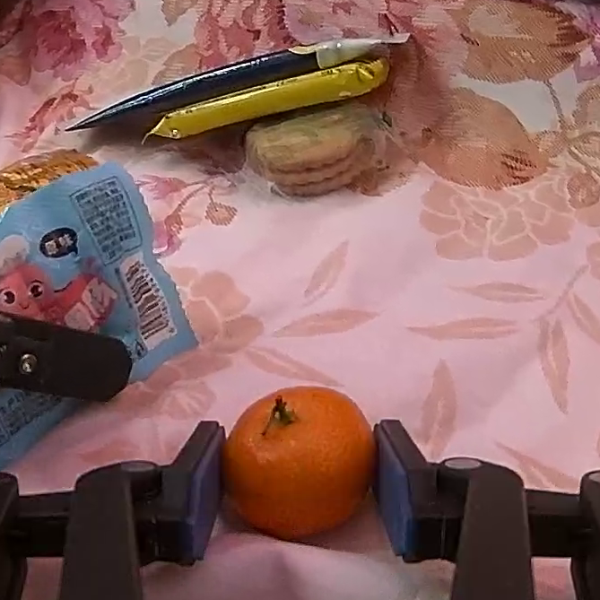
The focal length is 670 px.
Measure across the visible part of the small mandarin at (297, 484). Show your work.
Actual size ≈ 3.1 cm
Opposite edges: (295, 541), (302, 386)
Size in pixels = √((302 − 295)² + (541 − 386)²) = 155 px
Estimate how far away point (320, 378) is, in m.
0.182
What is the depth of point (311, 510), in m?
0.119
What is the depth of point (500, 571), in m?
0.066
